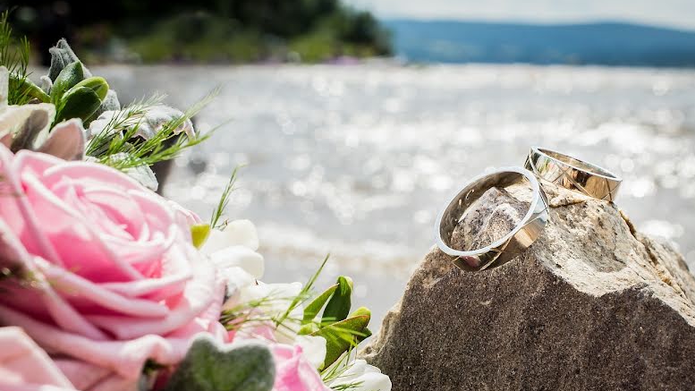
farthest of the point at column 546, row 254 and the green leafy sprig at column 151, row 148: The point at column 546, row 254.
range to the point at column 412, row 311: 50.2 cm.
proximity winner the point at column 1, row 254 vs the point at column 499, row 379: The point at column 1, row 254.
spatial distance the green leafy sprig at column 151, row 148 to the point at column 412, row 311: 14.8 cm.
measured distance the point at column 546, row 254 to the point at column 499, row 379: 5.3 cm.
